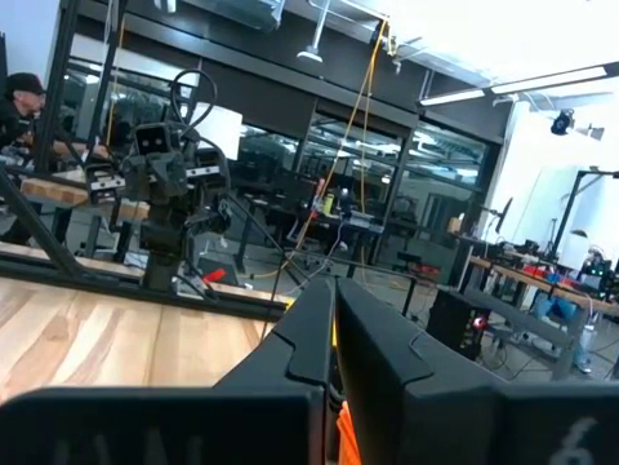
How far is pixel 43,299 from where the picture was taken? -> 0.62 meters
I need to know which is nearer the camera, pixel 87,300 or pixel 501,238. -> pixel 87,300
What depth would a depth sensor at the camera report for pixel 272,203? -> 4.21 meters
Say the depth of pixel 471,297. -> 3.68 meters
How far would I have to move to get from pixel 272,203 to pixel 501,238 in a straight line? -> 2.28 meters
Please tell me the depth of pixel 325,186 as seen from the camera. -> 4.47 meters
